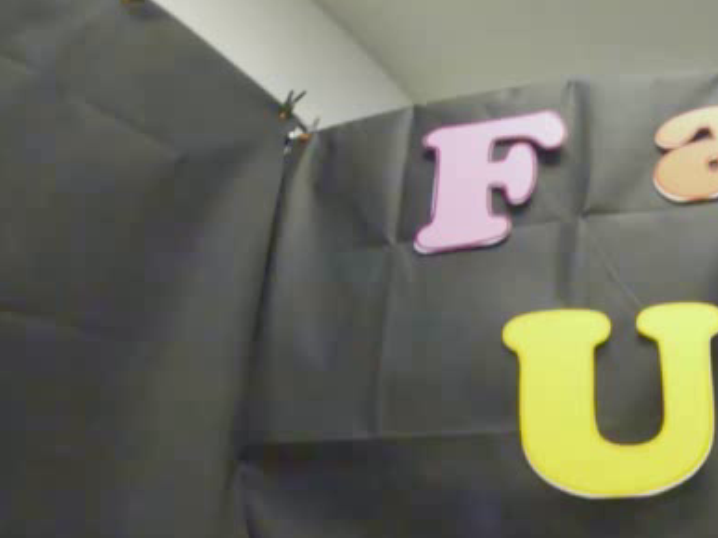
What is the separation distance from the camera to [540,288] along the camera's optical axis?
39.30 inches

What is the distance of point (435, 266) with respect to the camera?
113.9 centimetres

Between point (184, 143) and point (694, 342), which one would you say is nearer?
point (694, 342)

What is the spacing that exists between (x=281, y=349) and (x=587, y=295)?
61.7 centimetres

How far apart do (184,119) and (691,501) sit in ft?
4.24

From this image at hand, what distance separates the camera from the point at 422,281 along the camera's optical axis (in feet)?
3.71

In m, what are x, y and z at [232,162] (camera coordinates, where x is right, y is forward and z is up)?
(-0.307, 1.353, 0.288)

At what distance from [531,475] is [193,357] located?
2.222 ft

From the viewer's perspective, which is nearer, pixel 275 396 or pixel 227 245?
pixel 275 396

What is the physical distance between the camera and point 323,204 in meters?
1.40

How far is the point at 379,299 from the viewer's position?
1156 millimetres

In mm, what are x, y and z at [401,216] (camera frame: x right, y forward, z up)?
(84, 1252, 125)

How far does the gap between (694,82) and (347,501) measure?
1192 mm

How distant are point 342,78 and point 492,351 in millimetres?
2369

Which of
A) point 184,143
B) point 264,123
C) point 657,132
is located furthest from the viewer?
point 264,123

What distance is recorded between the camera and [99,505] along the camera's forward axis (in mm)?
838

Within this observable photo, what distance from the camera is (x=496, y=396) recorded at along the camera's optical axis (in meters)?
0.93

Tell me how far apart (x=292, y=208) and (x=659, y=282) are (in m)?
0.88

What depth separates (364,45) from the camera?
3129mm

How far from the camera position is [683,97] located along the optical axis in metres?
1.09

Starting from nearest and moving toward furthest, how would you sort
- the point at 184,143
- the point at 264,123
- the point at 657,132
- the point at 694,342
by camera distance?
1. the point at 694,342
2. the point at 657,132
3. the point at 184,143
4. the point at 264,123

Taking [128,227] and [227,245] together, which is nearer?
[128,227]

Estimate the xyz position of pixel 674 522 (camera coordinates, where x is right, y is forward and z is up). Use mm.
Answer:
(445, 689, -412)
